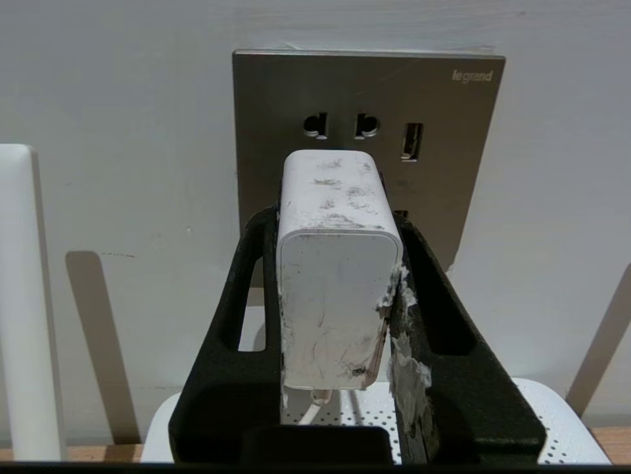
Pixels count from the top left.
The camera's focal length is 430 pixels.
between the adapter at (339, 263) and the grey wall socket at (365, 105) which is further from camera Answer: The grey wall socket
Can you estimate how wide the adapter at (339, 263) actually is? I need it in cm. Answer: 2.5 cm
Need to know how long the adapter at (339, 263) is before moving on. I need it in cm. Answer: 6.1 cm
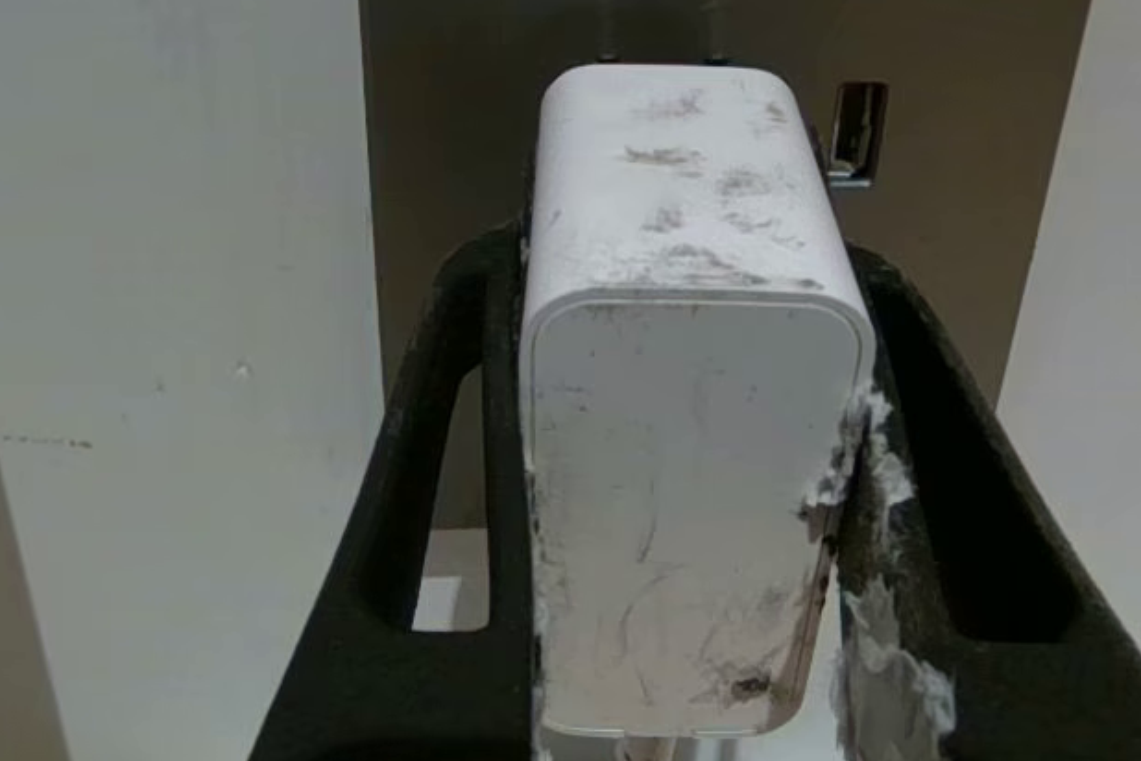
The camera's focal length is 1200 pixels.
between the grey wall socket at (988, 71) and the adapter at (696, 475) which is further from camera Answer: The grey wall socket
